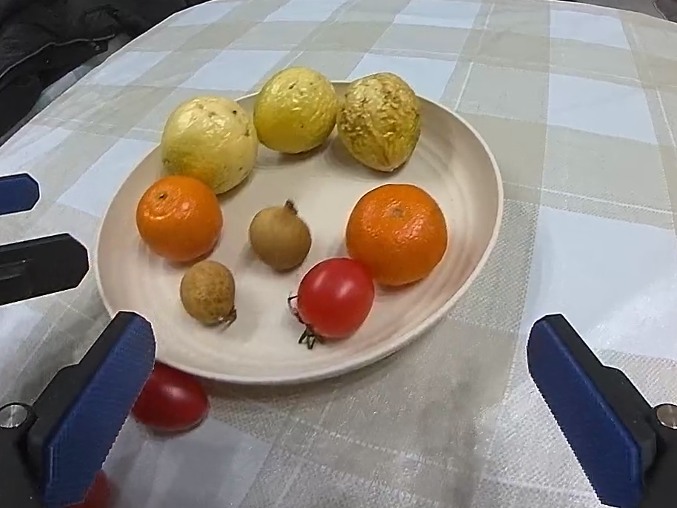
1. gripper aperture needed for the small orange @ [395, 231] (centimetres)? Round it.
4 centimetres
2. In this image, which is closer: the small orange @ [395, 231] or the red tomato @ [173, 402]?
the red tomato
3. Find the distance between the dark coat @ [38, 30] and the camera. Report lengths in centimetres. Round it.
64 centimetres
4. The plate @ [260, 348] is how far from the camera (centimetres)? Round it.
17 centimetres
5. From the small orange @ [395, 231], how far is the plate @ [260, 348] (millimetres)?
71 millimetres
